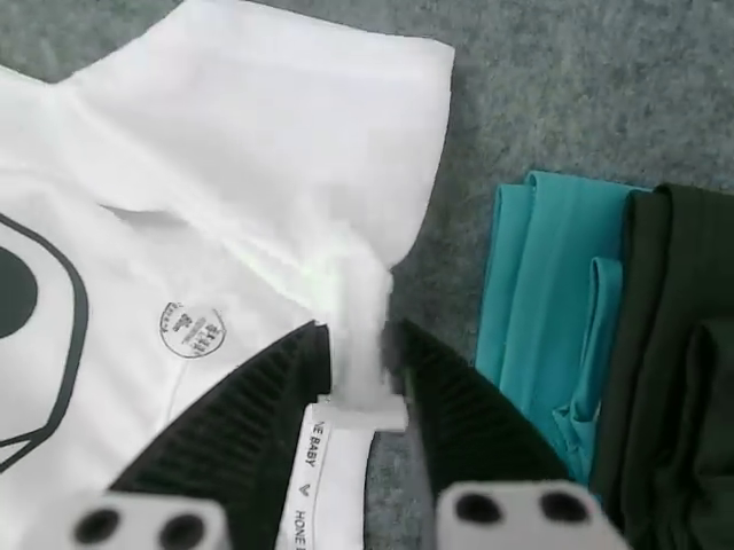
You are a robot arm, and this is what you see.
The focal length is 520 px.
[request] Say the depth of the folded teal shirt at pixel (551,309).
[reply] 7.5 inches
[request] Depth of the dark shirt at pixel (677,344) from the viewer?
[reply] 6.9 inches
[request] What's the camera depth reading for point (197,87)?
[reply] 6.8 inches
[request] Find the distance between point (171,136) and the camera.
[reply] 6.6 inches
[request] How far off is point (685,34) from whoever took this picture?
[reply] 7.5 inches
[request] Range to point (281,142)?
[reply] 6.8 inches
